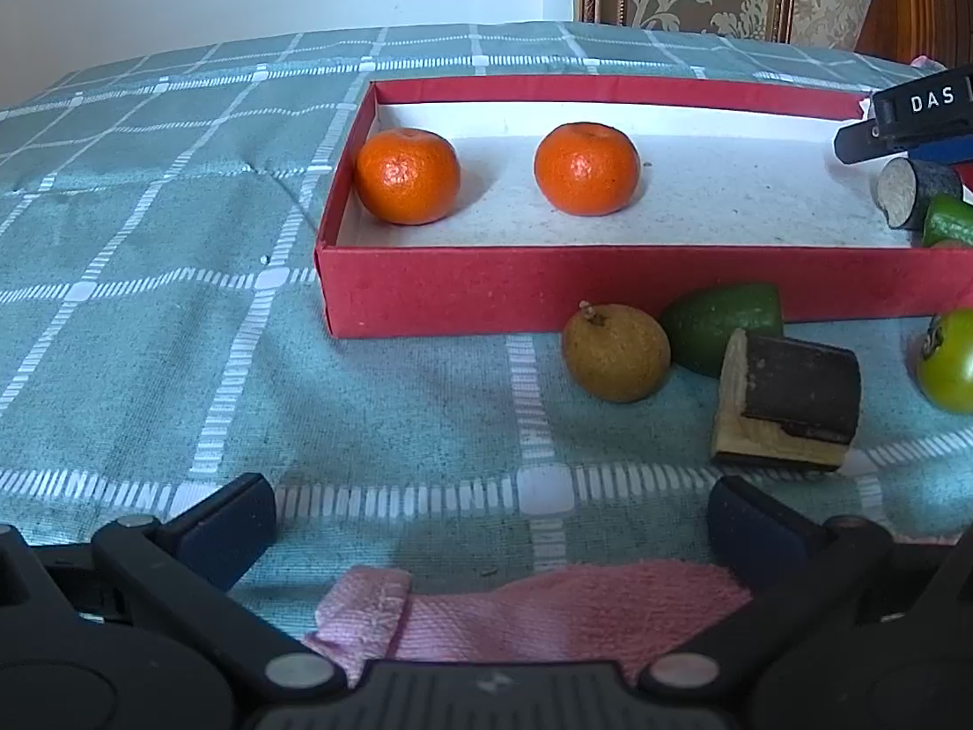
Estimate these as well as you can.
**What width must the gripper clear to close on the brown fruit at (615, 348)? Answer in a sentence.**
The estimated width of the brown fruit at (615, 348) is 0.030m.

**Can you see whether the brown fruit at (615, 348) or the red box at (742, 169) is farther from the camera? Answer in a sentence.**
In terms of distance to the camera, between the brown fruit at (615, 348) and the red box at (742, 169) the larger belongs to the red box.

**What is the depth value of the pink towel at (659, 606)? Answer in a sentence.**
The pink towel at (659, 606) sits 0.114m from the camera.

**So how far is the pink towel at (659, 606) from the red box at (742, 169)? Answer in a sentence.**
The distance from the pink towel at (659, 606) to the red box at (742, 169) is 0.269m.

